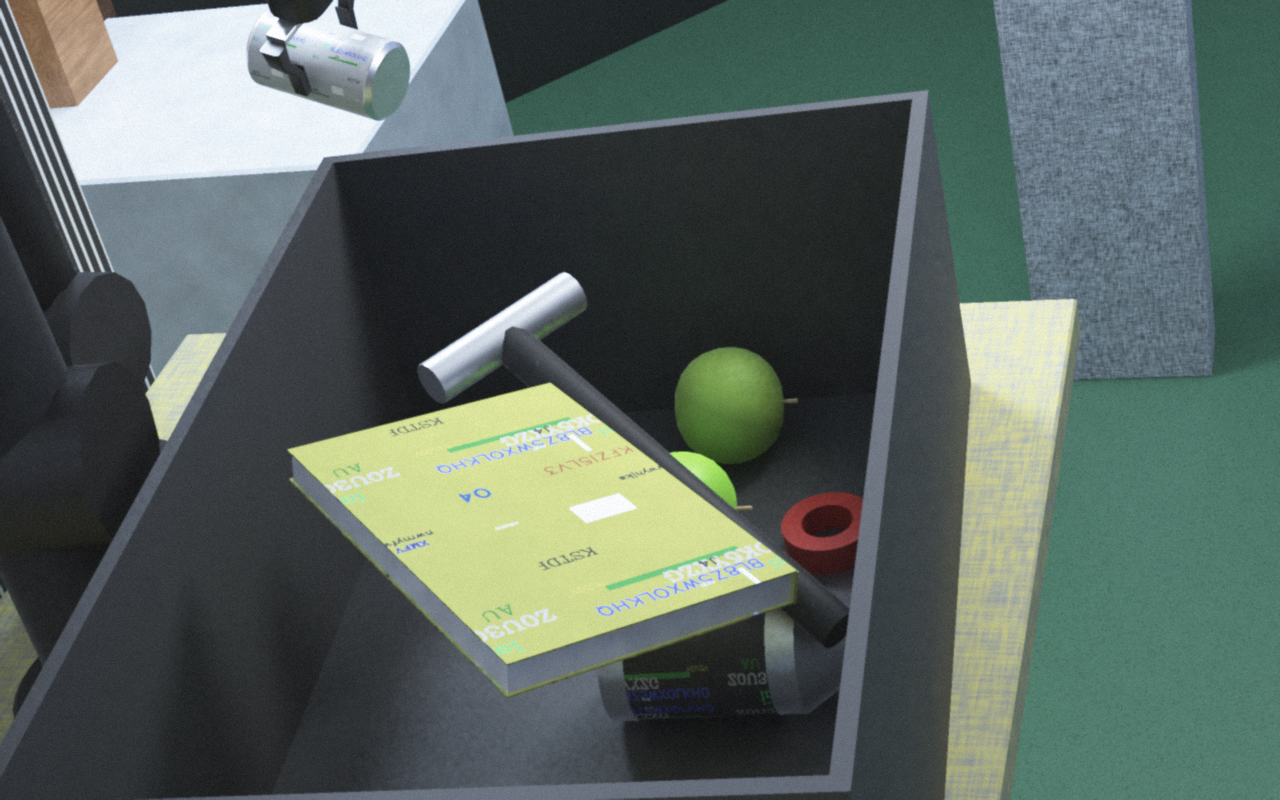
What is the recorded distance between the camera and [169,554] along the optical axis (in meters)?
1.182

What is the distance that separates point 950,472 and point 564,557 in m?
0.310

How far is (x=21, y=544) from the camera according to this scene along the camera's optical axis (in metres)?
1.243

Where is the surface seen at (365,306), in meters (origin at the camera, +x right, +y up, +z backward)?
(-0.185, 0.063, -1.491)

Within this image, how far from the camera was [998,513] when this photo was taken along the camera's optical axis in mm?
1365

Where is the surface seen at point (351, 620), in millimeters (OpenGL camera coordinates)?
(-183, -140, -1405)

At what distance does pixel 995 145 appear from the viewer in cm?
347.4

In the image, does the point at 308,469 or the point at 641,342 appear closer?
the point at 308,469

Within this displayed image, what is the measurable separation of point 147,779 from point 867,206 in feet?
1.894

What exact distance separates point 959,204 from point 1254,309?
54.1 centimetres

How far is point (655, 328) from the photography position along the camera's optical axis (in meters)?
1.490

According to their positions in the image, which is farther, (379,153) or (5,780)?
(379,153)

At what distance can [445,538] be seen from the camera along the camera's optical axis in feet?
3.689

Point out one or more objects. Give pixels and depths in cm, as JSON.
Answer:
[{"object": "book", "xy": [538, 536], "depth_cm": 112.8}]

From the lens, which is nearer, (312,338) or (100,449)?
(100,449)

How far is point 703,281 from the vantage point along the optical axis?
4.798ft

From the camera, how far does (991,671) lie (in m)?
1.250

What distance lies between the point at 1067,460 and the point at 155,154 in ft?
3.894
